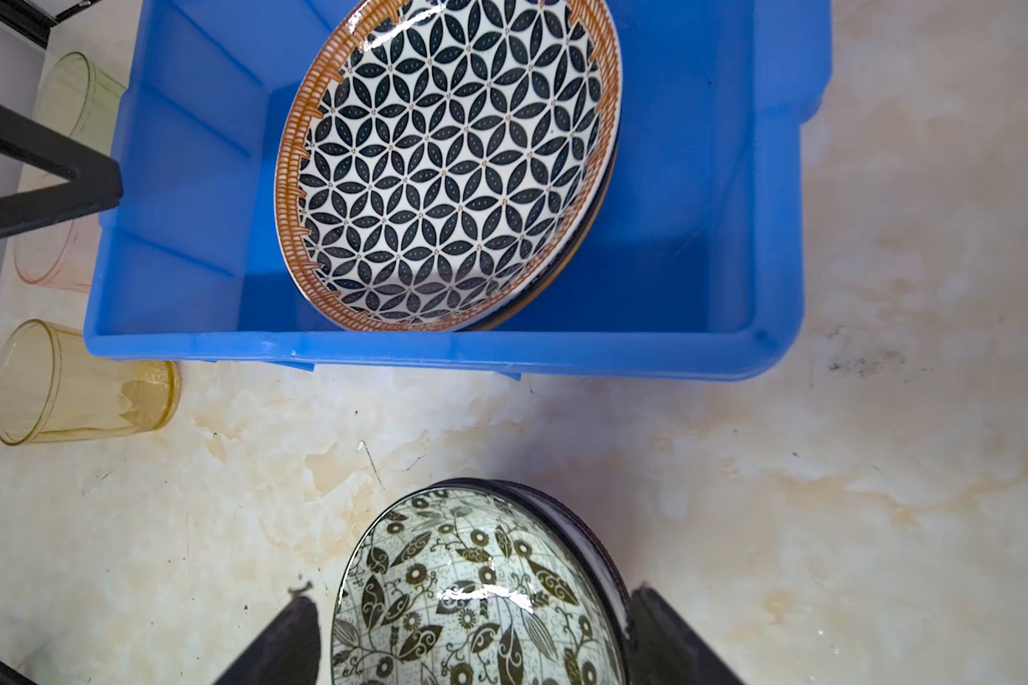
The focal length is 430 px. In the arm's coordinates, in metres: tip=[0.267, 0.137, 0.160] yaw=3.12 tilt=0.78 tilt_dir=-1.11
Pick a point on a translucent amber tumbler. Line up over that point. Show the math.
Translucent amber tumbler: at (71, 394)
Going straight down, the gripper lands at: (584, 526)
Gap right in the picture ≈ -0.327 m
Gap up in the picture ≈ 0.075 m
Picture right, in the arm's axes = (cos(yaw), sin(yaw)) = (cos(3.12), sin(3.12)) = (-1.000, 0.022)
Picture up, in the arm's axes = (-sin(yaw), cos(yaw)) = (-0.022, -1.000)
Move = gap right * picture right + gap up * picture up = -0.327 * (-1.000, 0.022) + 0.075 * (-0.022, -1.000) = (0.325, -0.082) m
Target = tip + move = (0.267, 0.137) + (0.325, -0.082) = (0.592, 0.055) m
Distance to move = sqrt(0.325^2 + (-0.082)^2) = 0.335 m
Lined up before moving (within 0.02 m)? 0.335 >= 0.02, so no
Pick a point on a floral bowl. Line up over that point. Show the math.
Floral bowl: at (474, 668)
Going straight down, the gripper lands at: (584, 526)
Gap right in the picture ≈ -0.045 m
Gap up in the picture ≈ -0.054 m
Picture right, in the arm's axes = (cos(yaw), sin(yaw)) = (cos(3.12), sin(3.12)) = (-1.000, 0.022)
Picture up, in the arm's axes = (-sin(yaw), cos(yaw)) = (-0.022, -1.000)
Move = gap right * picture right + gap up * picture up = -0.045 * (-1.000, 0.022) + (-0.054) * (-0.022, -1.000) = (0.046, 0.053) m
Target = tip + move = (0.267, 0.137) + (0.046, 0.053) = (0.313, 0.190) m
Distance to move = sqrt(0.046^2 + 0.053^2) = 0.070 m
Lined up before moving (within 0.02 m)? 0.070 >= 0.02, so no
